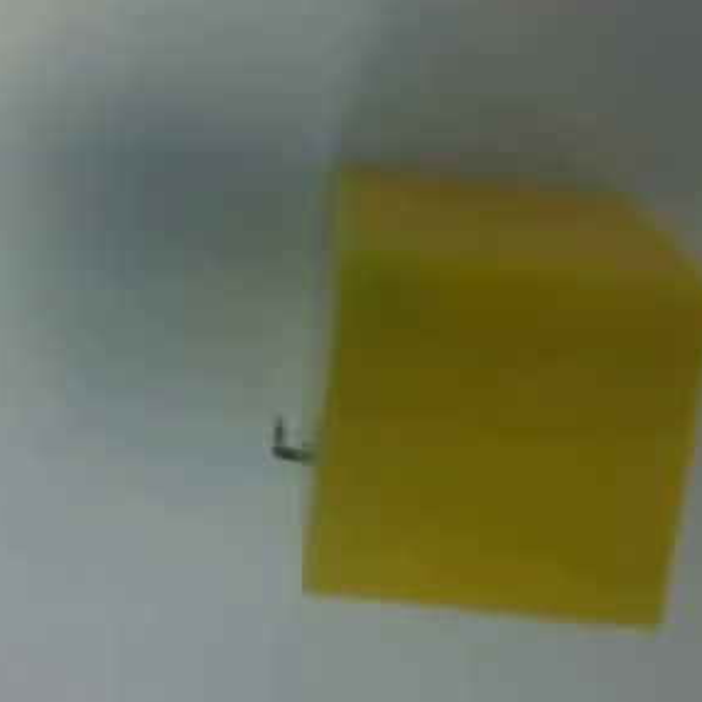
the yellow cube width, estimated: 3.8 centimetres
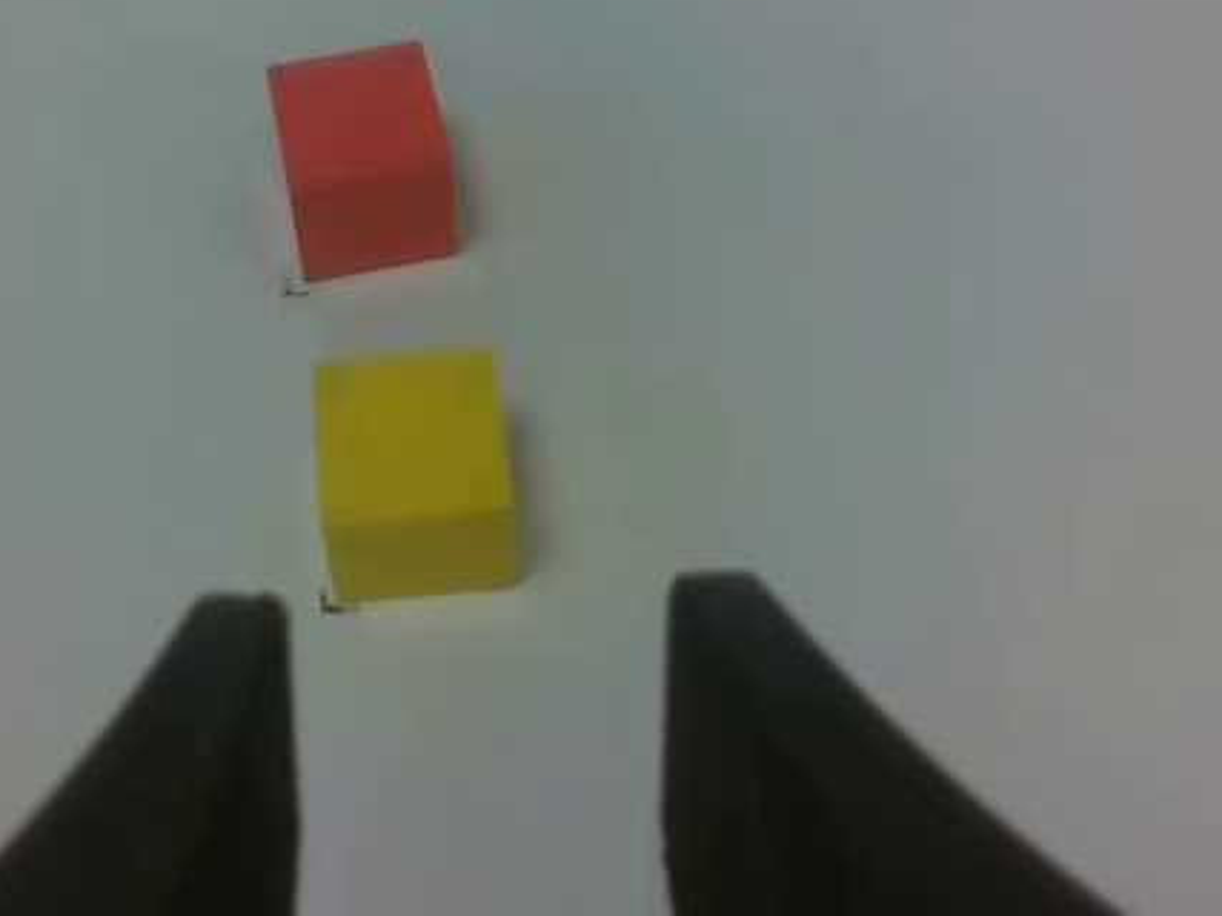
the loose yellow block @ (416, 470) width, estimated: 4.0 centimetres
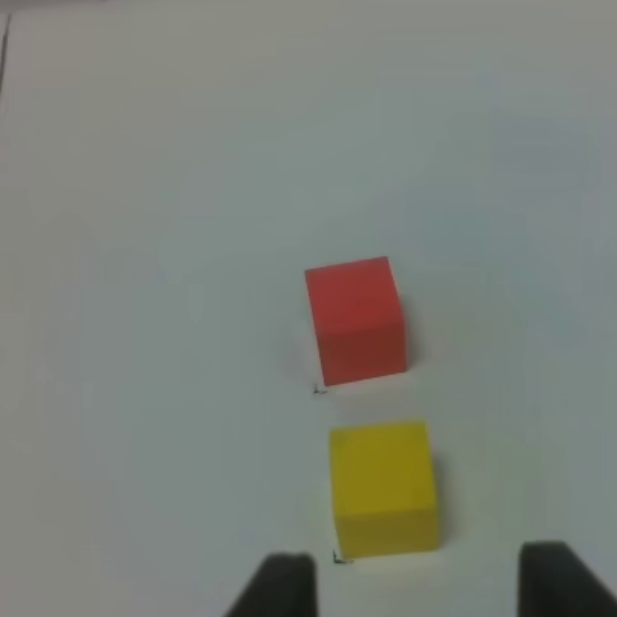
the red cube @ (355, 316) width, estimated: 4.0 centimetres
